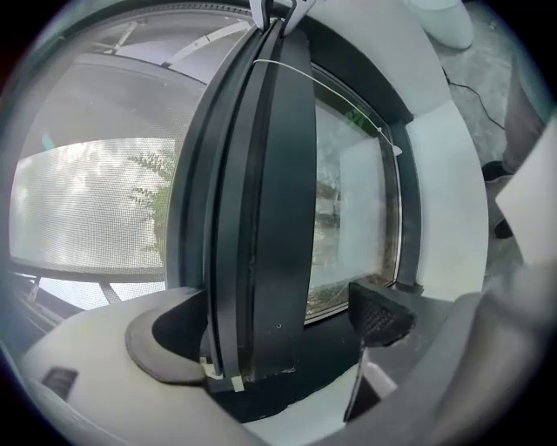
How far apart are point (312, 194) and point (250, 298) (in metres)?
0.111

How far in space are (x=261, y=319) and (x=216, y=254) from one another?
2.92 inches

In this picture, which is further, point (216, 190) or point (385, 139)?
point (385, 139)

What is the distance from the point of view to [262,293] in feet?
0.341

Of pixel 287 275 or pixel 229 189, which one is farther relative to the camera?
pixel 287 275

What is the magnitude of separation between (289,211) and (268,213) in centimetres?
2.0

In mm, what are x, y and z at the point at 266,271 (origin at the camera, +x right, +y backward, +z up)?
(-12, -106, -40)

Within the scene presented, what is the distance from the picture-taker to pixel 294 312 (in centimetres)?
11.9

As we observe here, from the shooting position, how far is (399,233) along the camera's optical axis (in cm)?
43.0

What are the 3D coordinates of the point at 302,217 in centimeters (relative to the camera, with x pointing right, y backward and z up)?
(2.0, -12.3, 0.5)

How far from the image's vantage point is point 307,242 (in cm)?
12.5

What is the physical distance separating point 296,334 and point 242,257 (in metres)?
0.114

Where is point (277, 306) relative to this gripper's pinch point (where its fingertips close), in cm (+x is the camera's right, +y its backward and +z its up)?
(-1.1, 0.0, -2.4)

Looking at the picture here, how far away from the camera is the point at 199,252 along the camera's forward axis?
0.268ft

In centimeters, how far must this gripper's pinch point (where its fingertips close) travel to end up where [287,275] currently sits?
0.8

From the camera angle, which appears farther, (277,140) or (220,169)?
(277,140)

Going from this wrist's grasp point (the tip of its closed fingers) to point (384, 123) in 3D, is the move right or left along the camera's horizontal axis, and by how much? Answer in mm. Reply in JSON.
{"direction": "right", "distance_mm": 468}

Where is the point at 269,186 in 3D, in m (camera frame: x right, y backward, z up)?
(-0.009, -0.108, 0.030)

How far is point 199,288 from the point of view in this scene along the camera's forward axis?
6.9cm

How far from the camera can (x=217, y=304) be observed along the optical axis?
0.302 feet

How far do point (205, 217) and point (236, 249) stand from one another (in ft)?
0.099

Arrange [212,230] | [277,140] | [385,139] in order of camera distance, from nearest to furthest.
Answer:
[212,230] < [277,140] < [385,139]

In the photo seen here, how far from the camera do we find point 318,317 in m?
0.237

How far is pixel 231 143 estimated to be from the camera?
84 mm

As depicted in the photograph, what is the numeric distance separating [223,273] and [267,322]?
0.228 feet

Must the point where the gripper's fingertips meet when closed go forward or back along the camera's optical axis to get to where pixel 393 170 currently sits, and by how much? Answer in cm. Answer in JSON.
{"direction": "forward", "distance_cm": 33.7}

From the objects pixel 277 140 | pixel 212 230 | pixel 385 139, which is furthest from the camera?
pixel 385 139
